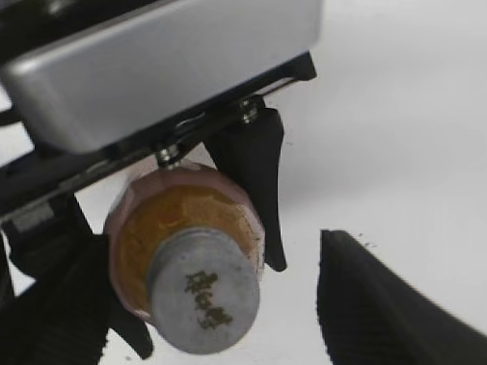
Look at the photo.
How far should the fingers shift up or down, in the wrist frame, to be in line with the cap at (203, 290)? Tell me briefly. Roughly 0.2cm down.
